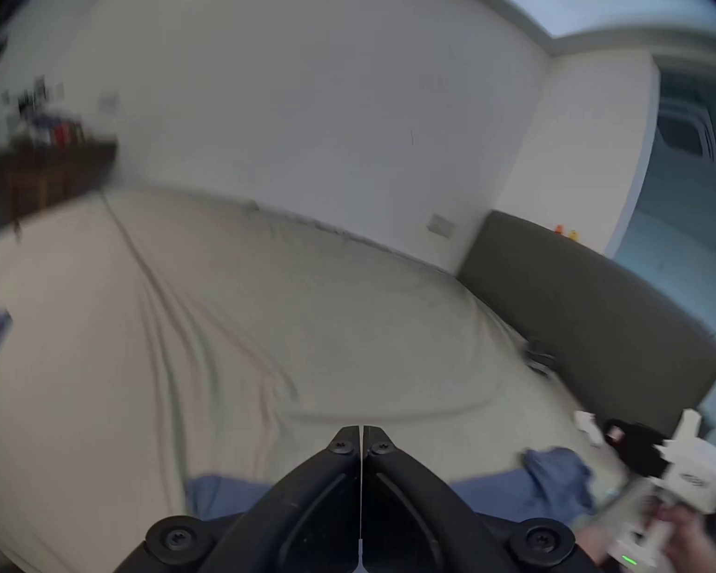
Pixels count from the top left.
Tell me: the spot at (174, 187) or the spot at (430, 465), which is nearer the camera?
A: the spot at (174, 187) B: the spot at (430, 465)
B
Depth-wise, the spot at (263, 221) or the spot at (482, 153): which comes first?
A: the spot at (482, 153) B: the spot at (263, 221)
B
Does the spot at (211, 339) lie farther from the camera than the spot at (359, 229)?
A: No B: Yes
A
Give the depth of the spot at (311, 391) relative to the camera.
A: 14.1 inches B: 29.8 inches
A
